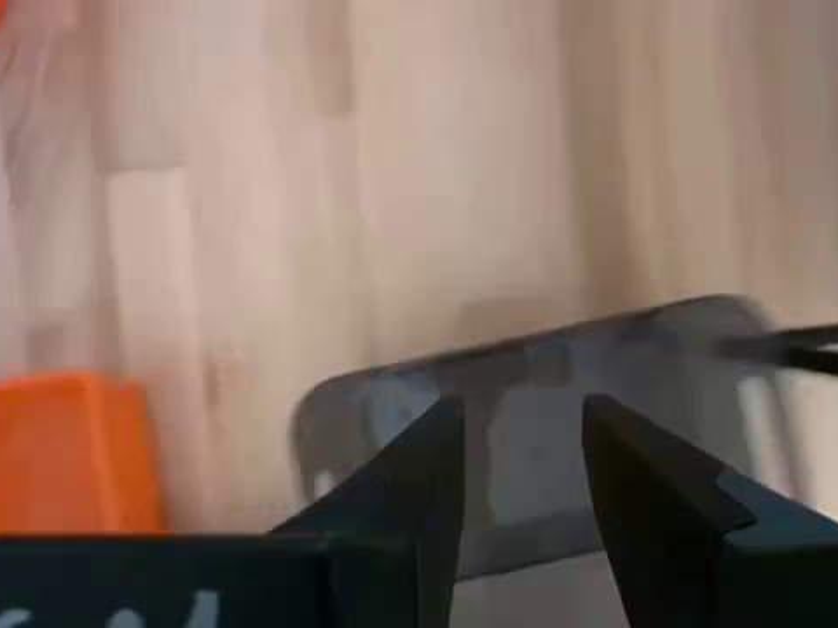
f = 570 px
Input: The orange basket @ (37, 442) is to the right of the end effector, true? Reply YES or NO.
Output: NO.
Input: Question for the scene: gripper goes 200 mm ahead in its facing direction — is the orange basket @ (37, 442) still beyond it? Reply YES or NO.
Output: NO.
